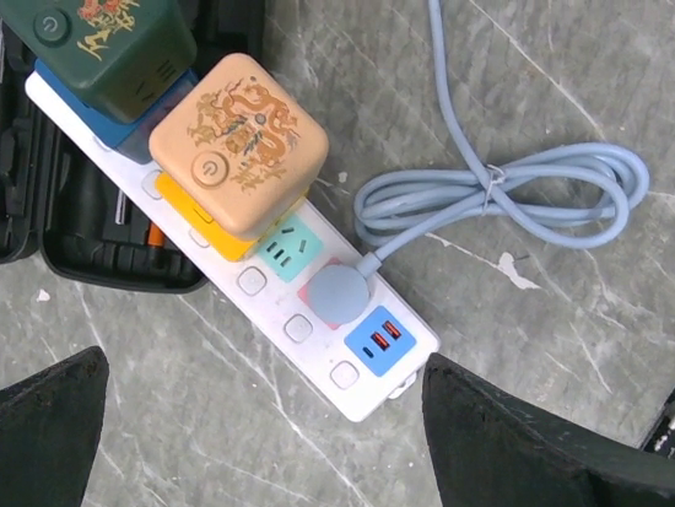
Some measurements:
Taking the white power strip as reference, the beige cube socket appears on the left side in the photo.
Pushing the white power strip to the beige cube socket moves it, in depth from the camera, closer
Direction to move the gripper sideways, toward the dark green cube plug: left.
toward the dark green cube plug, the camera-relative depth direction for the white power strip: closer
